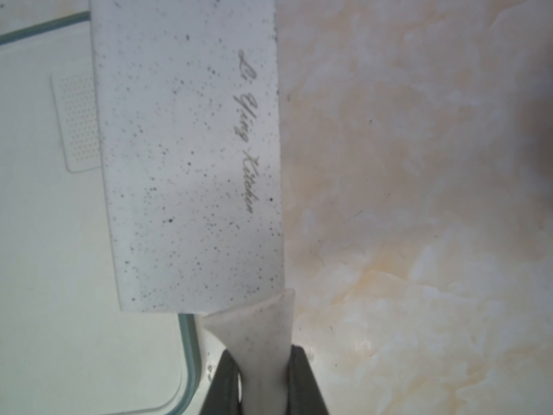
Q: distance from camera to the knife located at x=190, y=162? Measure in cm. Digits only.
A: 8.6
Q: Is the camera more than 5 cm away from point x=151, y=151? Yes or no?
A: yes
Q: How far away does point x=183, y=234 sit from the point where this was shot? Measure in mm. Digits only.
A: 87
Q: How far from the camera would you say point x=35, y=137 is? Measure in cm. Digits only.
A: 16.6
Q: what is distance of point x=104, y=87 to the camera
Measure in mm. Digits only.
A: 84
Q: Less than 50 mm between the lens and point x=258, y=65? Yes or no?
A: no
